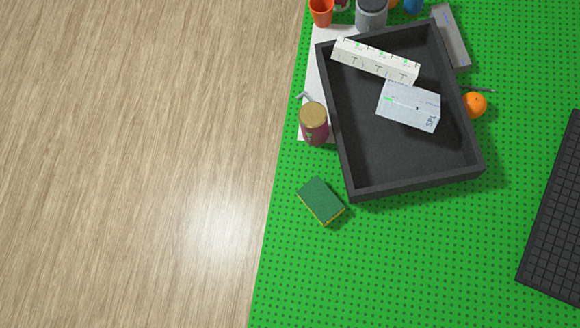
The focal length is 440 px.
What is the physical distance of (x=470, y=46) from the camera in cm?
111.6

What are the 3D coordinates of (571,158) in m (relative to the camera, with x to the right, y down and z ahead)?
(0.635, -0.012, 0.984)

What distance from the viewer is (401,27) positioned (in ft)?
3.511

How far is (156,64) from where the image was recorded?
2.305m

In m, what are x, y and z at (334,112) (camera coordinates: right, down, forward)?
(0.105, -0.121, 1.021)

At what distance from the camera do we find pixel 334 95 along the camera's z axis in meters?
1.115

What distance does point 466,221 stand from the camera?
982mm

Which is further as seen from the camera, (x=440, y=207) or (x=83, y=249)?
(x=83, y=249)

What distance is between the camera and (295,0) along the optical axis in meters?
2.326

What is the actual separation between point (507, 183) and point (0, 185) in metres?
2.289

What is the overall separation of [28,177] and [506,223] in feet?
7.111

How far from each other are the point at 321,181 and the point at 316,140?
0.101 metres

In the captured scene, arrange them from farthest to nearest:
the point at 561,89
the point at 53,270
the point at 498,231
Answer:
1. the point at 53,270
2. the point at 561,89
3. the point at 498,231

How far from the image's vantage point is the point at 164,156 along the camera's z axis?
6.994ft

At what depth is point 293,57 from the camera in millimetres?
2220

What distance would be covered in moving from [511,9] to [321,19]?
0.493 m

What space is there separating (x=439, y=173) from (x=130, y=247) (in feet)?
5.067

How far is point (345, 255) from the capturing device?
991 millimetres

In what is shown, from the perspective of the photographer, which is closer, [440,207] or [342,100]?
[440,207]

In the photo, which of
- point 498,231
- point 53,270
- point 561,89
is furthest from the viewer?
point 53,270

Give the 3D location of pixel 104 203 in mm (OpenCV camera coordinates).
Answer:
(-891, 189, 2093)

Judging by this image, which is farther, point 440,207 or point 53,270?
point 53,270

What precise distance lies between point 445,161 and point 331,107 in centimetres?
29.7
